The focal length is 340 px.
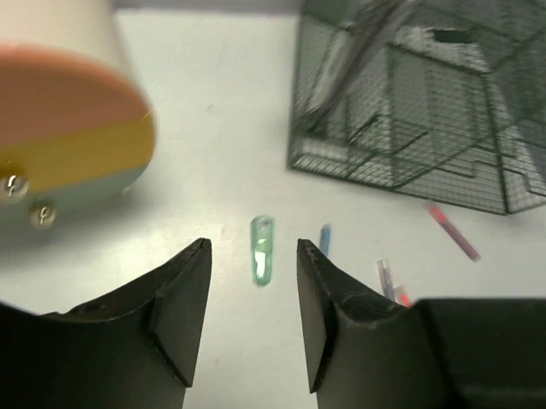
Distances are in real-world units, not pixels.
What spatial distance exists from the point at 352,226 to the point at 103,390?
45.1 cm

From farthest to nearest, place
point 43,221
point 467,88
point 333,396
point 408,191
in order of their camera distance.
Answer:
point 467,88 → point 408,191 → point 43,221 → point 333,396

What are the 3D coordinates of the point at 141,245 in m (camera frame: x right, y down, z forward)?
(-0.154, 0.049, 0.397)

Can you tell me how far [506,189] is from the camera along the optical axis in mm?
602

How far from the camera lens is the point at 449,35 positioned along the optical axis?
2.289 ft

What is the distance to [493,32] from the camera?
673mm

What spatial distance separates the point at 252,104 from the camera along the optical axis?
507 mm

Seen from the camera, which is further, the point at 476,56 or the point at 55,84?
the point at 476,56

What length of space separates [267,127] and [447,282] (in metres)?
0.348

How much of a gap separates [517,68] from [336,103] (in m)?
0.446

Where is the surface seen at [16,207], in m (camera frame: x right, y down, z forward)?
(-0.232, 0.003, 0.301)

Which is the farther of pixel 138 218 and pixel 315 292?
pixel 138 218

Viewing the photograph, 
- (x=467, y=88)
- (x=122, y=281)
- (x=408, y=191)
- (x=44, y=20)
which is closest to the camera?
(x=44, y=20)

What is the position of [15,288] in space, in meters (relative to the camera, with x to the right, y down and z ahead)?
(-0.269, 0.088, 0.346)

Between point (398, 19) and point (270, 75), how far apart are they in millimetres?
247

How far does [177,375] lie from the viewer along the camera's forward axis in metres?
0.099

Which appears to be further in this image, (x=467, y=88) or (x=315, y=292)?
(x=467, y=88)

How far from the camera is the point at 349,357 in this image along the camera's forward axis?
6.2 cm

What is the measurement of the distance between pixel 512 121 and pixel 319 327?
753 millimetres

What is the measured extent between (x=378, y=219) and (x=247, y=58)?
0.318 m

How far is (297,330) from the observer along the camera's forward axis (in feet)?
1.371

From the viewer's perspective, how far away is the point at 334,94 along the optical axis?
0.432m

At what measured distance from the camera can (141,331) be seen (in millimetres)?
72
